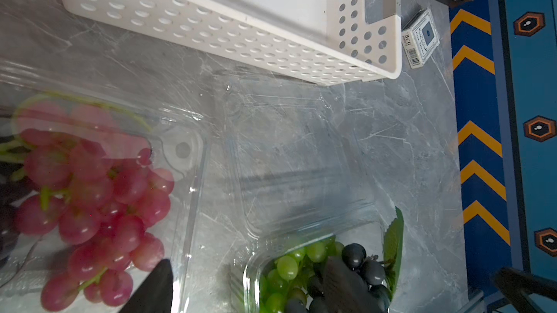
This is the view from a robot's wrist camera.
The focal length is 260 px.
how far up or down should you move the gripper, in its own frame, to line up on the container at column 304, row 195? 106 mm down.
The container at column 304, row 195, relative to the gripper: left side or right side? Right.
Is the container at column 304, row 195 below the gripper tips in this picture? No.
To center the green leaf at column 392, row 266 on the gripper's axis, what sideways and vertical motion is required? 141 mm to the right, then 148 mm down.
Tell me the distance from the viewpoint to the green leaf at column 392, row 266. 260 mm.
